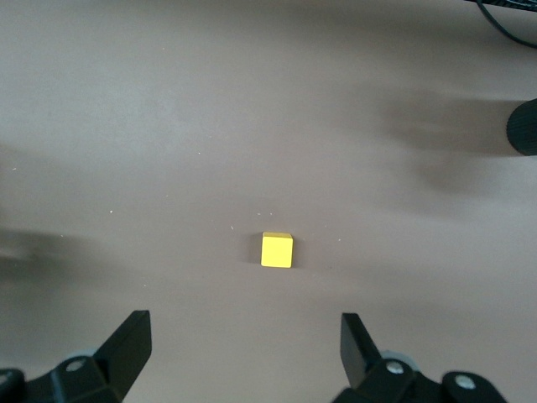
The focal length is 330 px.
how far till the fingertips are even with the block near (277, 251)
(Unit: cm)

36.6 centimetres.

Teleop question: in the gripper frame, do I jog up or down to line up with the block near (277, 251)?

Down.

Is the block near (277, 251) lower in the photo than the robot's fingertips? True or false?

False.

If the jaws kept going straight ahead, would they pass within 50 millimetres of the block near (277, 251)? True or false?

False.

